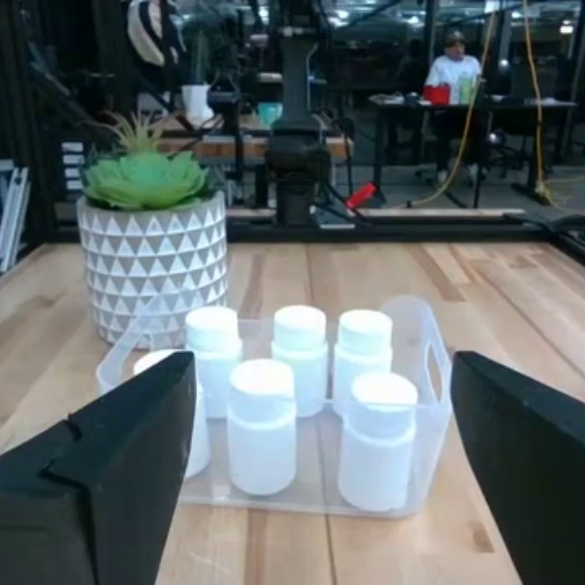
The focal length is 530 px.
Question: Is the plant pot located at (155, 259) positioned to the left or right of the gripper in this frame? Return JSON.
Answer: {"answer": "left"}

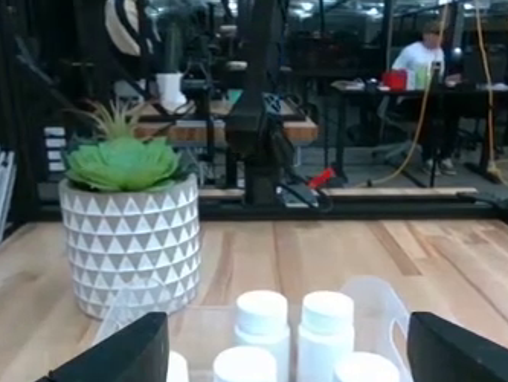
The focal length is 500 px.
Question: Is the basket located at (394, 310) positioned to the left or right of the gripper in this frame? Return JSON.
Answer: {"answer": "right"}

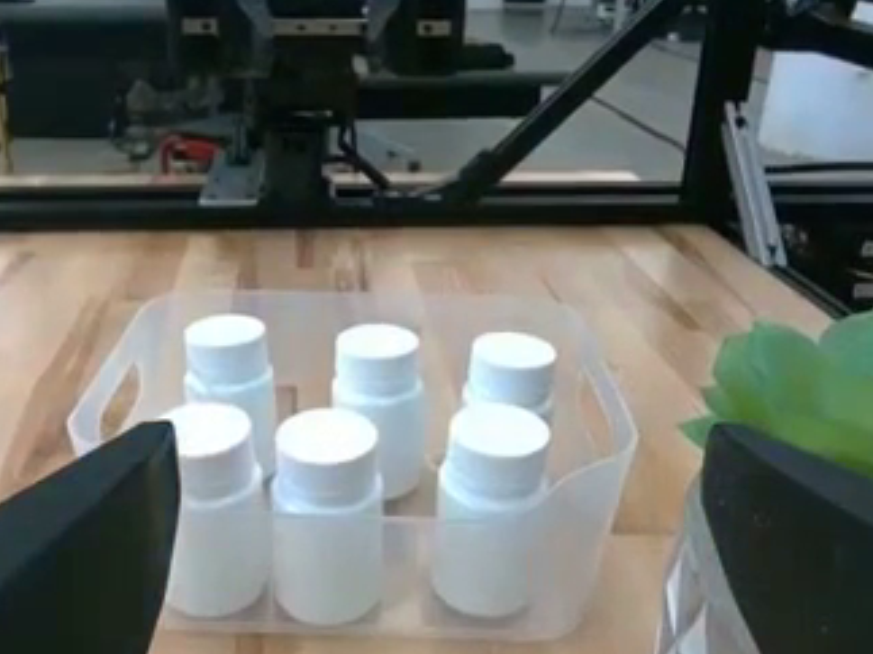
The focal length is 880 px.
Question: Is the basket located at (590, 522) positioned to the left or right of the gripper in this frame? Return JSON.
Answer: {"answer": "right"}

